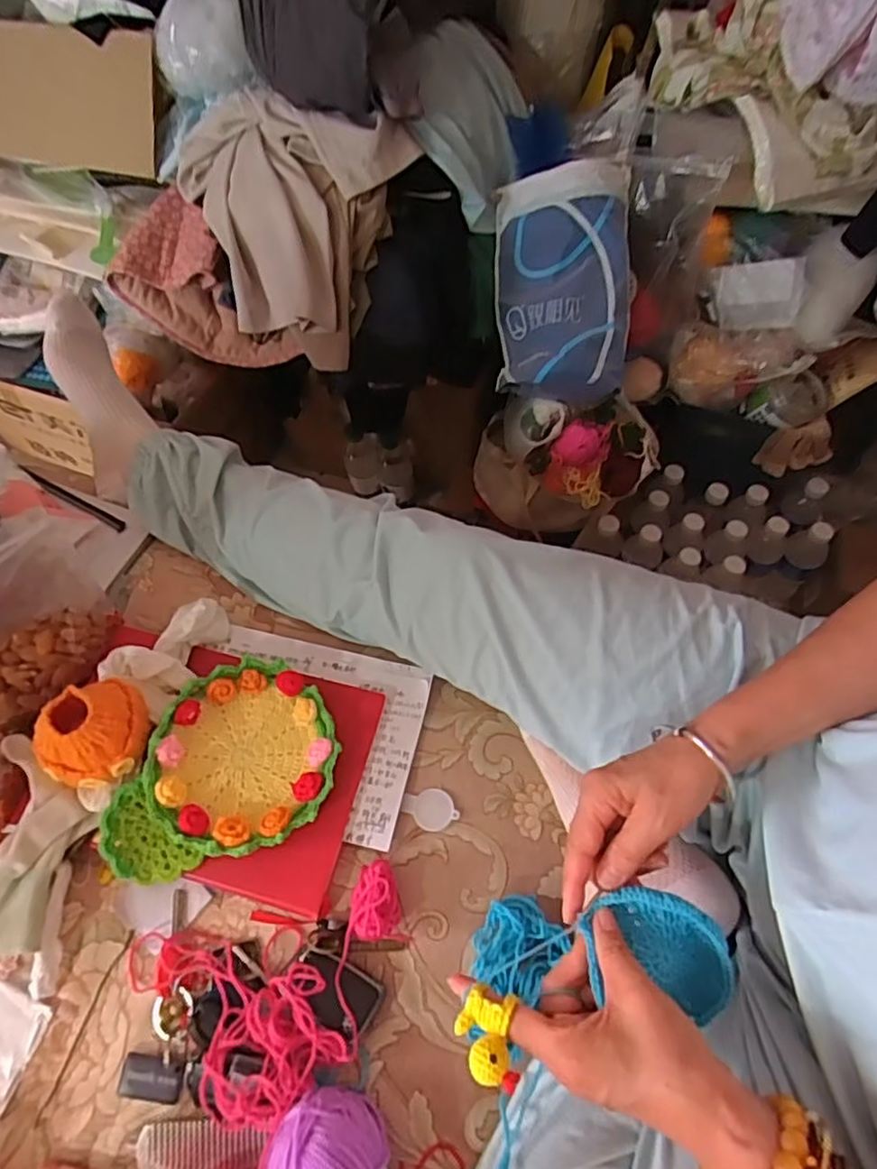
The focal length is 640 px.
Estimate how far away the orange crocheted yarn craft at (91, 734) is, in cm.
47.6
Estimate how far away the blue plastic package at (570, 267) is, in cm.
81.4
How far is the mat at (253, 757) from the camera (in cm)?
50.1
